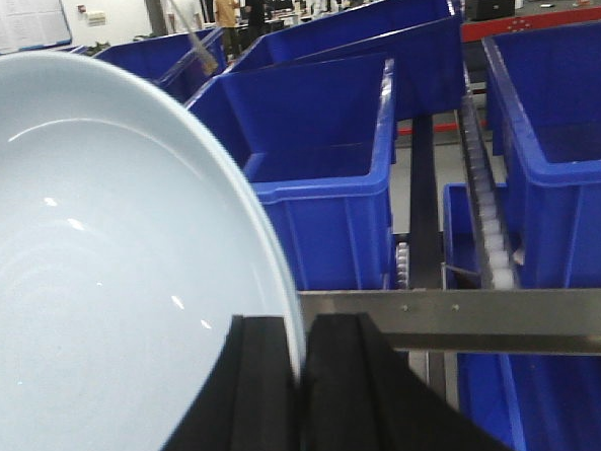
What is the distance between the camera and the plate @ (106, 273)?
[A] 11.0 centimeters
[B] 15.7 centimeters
[B]
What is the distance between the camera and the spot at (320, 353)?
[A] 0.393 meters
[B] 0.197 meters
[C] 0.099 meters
[C]
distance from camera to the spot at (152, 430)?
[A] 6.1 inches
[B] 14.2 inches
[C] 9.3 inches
[A]
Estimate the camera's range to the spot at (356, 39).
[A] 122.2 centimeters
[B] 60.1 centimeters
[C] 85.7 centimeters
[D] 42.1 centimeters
[A]
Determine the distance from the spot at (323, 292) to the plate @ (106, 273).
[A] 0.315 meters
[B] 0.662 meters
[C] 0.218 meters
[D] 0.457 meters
[D]
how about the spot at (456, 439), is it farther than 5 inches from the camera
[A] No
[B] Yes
[A]
